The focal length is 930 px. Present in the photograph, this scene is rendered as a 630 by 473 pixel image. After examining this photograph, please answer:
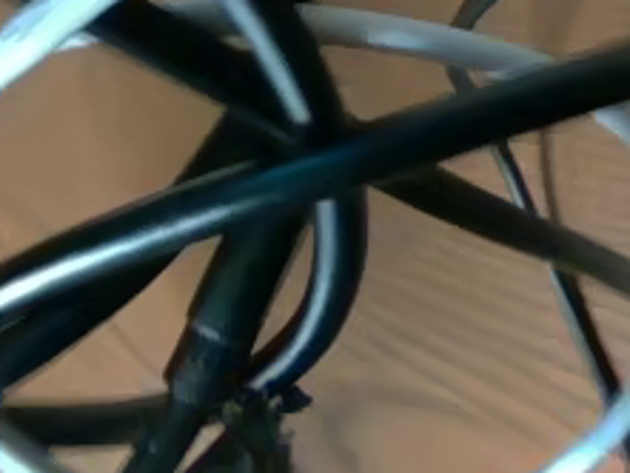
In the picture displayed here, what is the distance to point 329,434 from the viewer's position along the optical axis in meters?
0.377

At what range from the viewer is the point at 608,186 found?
8.66 inches

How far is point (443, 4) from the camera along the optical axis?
254mm

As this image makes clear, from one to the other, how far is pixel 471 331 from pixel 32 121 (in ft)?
1.352

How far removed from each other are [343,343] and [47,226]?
348 mm

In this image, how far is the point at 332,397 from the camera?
0.367 m

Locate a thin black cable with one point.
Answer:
(574, 89)

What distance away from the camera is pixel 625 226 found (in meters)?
0.219

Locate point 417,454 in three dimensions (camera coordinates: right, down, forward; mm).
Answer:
(37, 75, 326)

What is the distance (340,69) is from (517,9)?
0.087 meters

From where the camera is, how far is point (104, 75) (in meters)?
0.489

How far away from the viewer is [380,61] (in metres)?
0.286

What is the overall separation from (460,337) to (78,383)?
0.424 m

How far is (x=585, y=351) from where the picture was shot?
0.242 m

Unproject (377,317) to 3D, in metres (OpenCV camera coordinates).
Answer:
(0.023, 0.028, 0.326)
